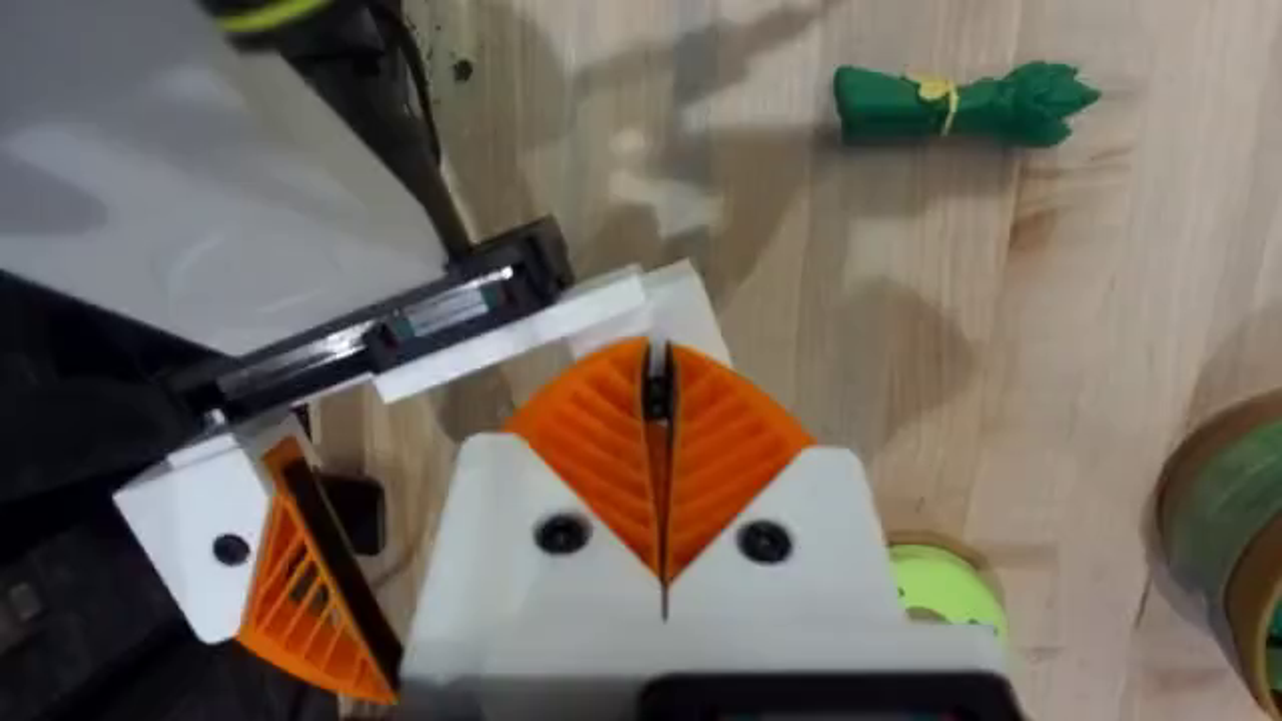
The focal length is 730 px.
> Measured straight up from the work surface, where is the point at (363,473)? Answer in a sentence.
Its height is 0.0 cm.
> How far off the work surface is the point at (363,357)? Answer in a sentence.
Its height is 19.3 cm.
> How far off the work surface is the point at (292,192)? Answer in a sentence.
It's 23.2 cm up.
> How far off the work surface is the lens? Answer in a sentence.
It's 35.8 cm up.
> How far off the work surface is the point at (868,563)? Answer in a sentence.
Its height is 25.9 cm.
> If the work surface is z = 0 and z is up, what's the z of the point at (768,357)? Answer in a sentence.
Its height is 0.0 cm.
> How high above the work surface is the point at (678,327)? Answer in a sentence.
Its height is 17.9 cm.
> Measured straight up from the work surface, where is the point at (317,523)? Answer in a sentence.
Its height is 17.5 cm.
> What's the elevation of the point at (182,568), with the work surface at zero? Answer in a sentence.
Its height is 19.4 cm.
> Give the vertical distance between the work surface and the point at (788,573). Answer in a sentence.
Its height is 26.2 cm.
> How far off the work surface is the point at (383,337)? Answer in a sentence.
It's 19.5 cm up.
